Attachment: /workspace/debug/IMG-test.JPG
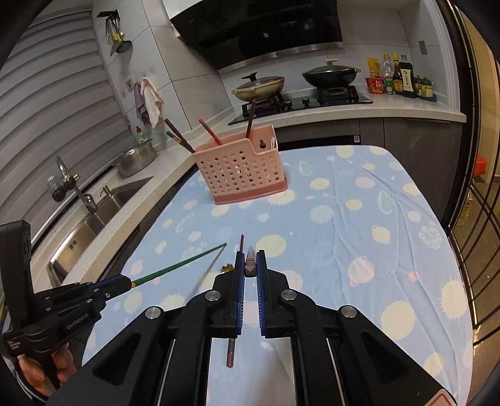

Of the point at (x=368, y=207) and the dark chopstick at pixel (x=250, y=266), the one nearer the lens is the dark chopstick at pixel (x=250, y=266).
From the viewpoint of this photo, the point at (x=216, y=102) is 1161 millimetres away.
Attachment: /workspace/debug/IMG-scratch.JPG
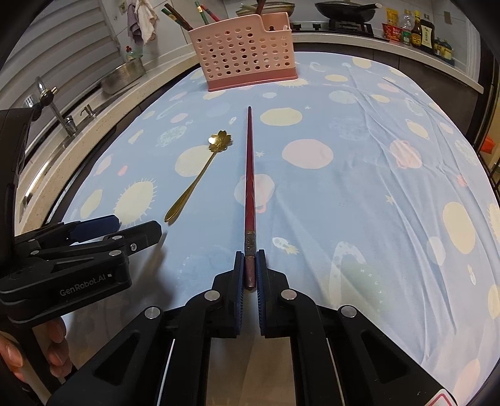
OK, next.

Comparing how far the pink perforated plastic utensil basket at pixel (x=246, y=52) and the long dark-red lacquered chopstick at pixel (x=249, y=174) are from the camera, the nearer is the long dark-red lacquered chopstick.
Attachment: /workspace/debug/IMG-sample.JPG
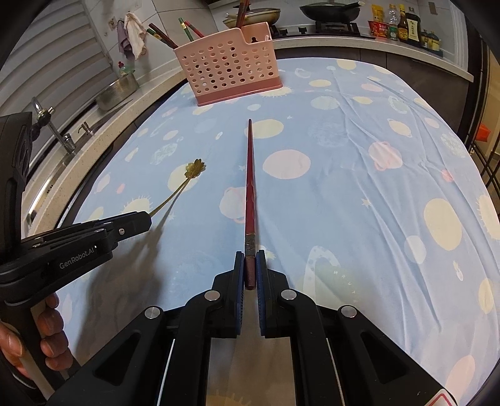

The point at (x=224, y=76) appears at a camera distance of 306 millimetres.
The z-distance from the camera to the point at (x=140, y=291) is 147 millimetres.
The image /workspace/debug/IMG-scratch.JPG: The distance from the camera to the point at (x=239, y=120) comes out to 235 millimetres.
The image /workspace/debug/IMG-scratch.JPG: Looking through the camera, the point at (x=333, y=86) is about 258 millimetres away.
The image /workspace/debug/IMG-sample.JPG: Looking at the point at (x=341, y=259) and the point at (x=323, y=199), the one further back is the point at (x=323, y=199).
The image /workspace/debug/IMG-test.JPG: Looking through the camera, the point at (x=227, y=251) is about 350 millimetres away.
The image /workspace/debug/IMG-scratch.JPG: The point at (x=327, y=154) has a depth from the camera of 168 millimetres.
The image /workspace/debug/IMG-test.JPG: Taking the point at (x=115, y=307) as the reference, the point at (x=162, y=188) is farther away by 301 millimetres.
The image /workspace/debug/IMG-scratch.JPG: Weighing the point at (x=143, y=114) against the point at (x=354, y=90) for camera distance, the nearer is the point at (x=354, y=90).
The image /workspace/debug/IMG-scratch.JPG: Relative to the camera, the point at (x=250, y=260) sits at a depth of 122 millimetres.
